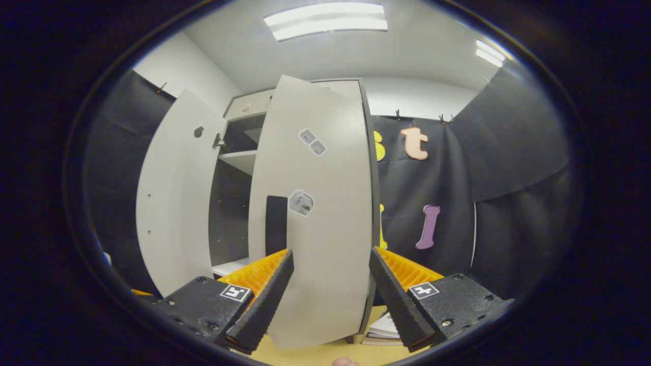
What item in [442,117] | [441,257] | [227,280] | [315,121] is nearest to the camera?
[227,280]

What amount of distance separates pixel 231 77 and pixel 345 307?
2540mm

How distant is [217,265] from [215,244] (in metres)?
0.091

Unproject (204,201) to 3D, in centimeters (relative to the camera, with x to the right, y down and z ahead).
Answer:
(-37.1, 5.0, 39.0)

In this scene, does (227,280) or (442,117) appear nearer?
(227,280)

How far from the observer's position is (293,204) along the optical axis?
0.946 ft

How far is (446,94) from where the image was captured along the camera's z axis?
1107 millimetres

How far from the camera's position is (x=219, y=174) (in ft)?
1.538

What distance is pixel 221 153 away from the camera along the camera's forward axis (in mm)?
463

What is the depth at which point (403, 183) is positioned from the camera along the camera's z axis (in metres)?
0.806

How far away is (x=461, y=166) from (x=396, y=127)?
53.9cm

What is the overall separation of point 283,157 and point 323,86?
379 millimetres

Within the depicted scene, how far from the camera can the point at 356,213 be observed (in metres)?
0.326

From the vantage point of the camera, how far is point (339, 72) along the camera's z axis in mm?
1437

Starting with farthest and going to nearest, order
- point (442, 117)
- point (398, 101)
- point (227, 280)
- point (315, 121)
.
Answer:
point (398, 101)
point (442, 117)
point (315, 121)
point (227, 280)

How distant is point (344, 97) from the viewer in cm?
39.1

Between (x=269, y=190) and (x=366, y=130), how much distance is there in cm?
29.4

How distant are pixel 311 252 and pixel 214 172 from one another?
418mm

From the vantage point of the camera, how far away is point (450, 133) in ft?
2.855

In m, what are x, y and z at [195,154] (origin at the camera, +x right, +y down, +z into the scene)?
(-0.368, -0.102, 0.339)

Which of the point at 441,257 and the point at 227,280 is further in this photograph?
the point at 441,257

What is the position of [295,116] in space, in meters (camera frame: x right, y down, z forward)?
(-0.067, -0.175, 0.320)

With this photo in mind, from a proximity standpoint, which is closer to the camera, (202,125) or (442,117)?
(202,125)
